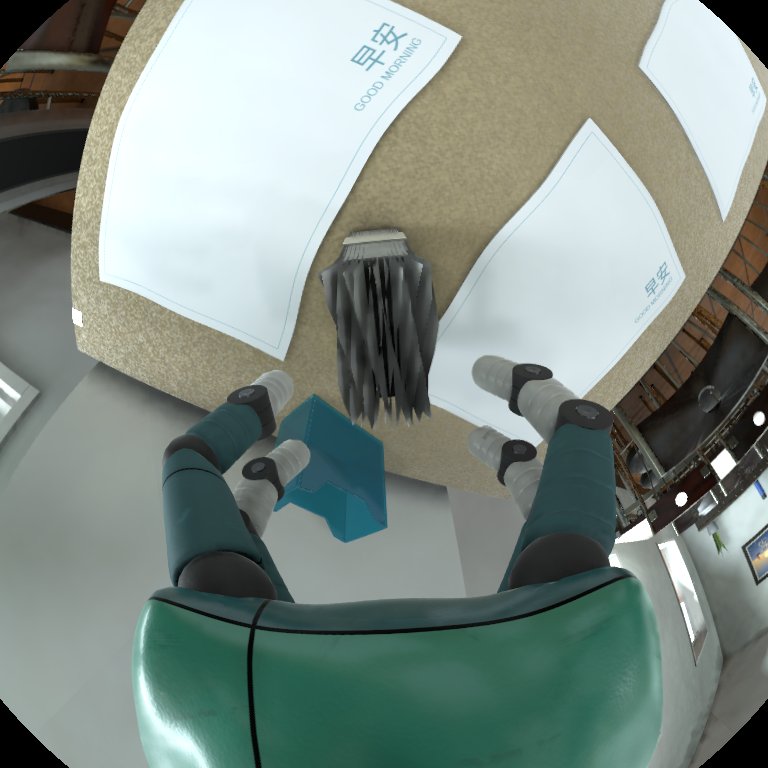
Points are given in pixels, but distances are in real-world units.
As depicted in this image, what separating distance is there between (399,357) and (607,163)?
0.283m

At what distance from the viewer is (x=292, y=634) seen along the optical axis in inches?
0.98

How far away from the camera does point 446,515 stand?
470 millimetres

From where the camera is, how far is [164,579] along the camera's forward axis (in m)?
0.202

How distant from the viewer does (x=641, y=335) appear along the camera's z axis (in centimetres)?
29.8

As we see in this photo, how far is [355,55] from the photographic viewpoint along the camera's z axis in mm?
129

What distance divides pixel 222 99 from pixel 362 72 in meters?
0.116

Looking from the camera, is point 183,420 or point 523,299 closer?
point 523,299

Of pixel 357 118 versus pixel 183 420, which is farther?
pixel 183 420

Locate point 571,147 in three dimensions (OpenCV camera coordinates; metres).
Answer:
(0.168, -0.212, 0.171)

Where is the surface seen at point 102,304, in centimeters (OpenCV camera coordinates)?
(-34.2, -9.7, 24.0)

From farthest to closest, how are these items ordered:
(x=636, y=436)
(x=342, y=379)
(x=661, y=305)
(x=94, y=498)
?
(x=636, y=436)
(x=661, y=305)
(x=94, y=498)
(x=342, y=379)

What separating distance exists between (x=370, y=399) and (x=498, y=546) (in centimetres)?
96.0

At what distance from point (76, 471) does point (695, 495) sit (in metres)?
1.627

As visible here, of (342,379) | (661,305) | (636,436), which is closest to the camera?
(342,379)

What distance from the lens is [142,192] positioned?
6.90 inches

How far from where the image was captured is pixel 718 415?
0.303 m

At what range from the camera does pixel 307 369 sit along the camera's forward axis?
31.7 cm

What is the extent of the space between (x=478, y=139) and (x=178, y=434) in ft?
1.542

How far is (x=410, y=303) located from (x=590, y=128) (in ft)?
0.867

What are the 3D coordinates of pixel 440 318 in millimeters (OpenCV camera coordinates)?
(55, -64, 284)

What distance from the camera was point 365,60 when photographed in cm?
13.2

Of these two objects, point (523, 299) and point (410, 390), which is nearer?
point (410, 390)
